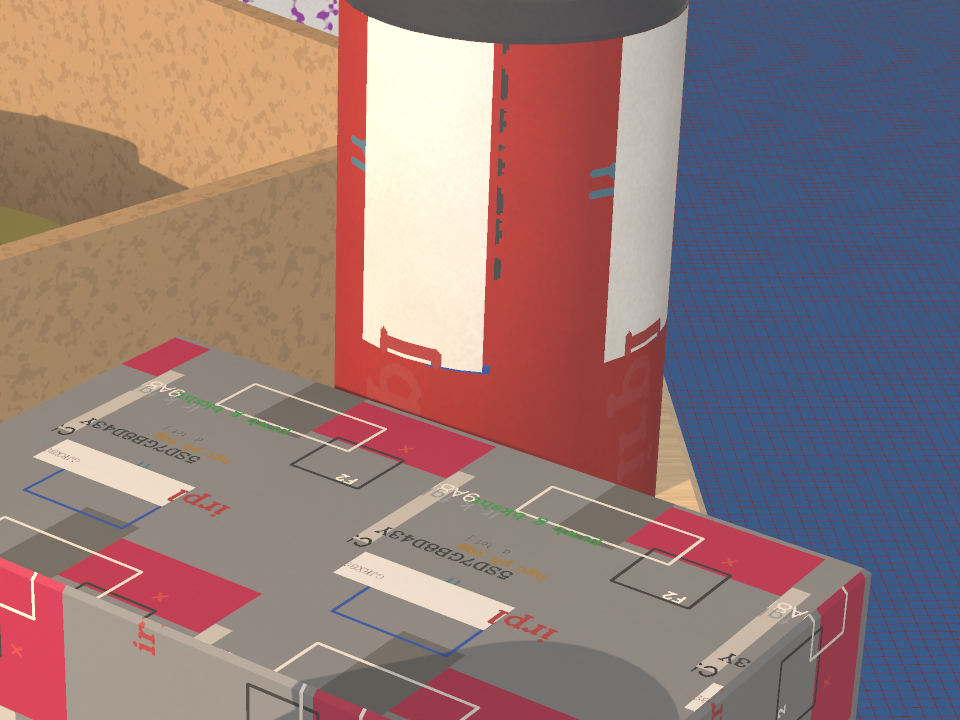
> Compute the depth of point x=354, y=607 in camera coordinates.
Somewhere near 338 mm.
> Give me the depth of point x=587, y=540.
Around 356 mm.
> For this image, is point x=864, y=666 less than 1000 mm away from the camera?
no
